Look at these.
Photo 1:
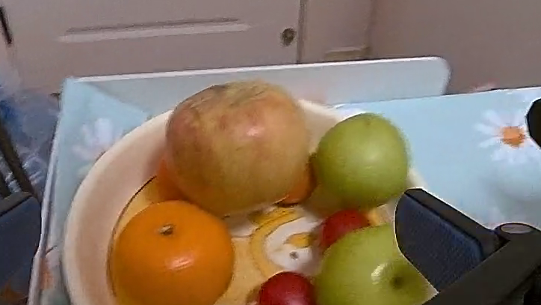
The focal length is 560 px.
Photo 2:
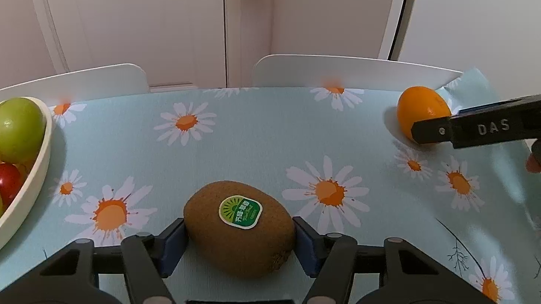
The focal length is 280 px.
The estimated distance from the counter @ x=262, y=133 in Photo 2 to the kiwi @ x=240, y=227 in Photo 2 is four inches.
